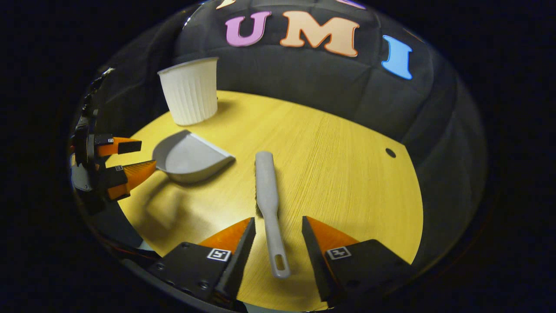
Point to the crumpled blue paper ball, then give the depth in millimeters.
No crumpled blue paper ball in view, so I can't say.
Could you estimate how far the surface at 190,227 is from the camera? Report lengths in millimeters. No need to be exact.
159 millimetres
